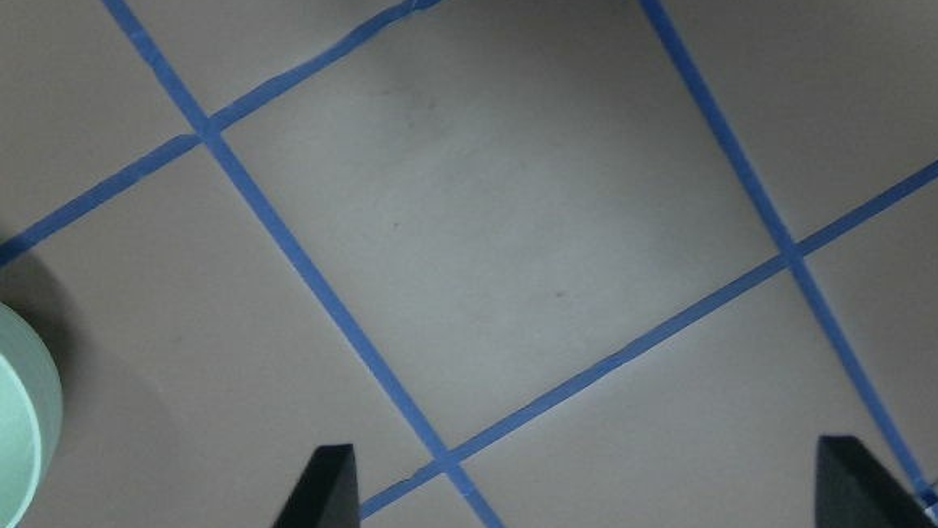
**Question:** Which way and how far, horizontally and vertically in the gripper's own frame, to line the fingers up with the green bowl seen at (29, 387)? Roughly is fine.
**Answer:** Move 24 cm to the left and 6 cm down.

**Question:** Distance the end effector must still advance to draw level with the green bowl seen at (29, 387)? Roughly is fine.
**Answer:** 18 cm in the pointing direction.

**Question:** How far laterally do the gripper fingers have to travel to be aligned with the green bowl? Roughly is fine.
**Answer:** Around 24 cm to the left.

